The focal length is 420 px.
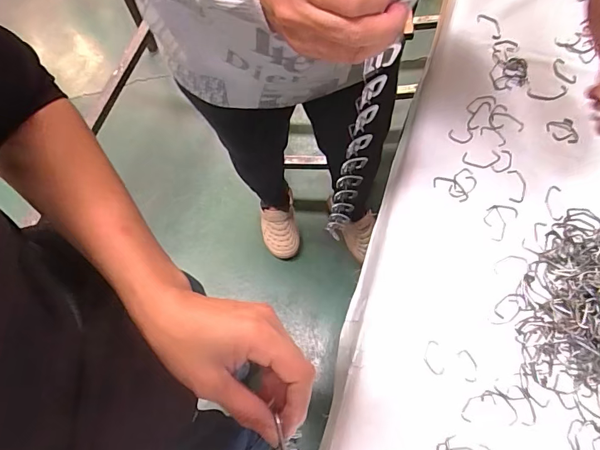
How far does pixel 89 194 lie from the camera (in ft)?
0.942

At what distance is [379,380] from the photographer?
41.1 centimetres

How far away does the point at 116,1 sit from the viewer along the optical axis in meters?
1.824

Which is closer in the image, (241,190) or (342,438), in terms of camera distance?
(342,438)

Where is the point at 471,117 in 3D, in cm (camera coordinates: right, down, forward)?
(20.6, -12.9, 50.5)

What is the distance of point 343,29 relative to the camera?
0.261 m

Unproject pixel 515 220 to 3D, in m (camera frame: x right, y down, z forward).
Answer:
(0.235, -0.005, 0.459)

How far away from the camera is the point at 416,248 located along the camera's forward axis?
458 mm

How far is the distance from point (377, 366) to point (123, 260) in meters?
0.263

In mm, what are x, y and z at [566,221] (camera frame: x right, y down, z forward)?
(289, -4, 456)

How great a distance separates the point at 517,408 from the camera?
0.395 meters

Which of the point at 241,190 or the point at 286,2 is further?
the point at 241,190

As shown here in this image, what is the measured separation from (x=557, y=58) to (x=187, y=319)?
55.0 cm

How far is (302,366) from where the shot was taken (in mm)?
254

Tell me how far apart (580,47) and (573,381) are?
0.413 metres

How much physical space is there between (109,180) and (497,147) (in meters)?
0.416

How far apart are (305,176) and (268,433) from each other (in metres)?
1.092

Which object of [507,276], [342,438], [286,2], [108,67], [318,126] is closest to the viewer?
[286,2]

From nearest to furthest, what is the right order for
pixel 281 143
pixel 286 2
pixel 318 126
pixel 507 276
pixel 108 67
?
pixel 286 2, pixel 507 276, pixel 281 143, pixel 318 126, pixel 108 67

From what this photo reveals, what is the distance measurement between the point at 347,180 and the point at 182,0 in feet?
0.919

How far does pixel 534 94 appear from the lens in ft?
1.692

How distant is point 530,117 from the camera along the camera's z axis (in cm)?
50.5

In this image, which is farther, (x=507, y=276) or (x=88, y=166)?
(x=507, y=276)
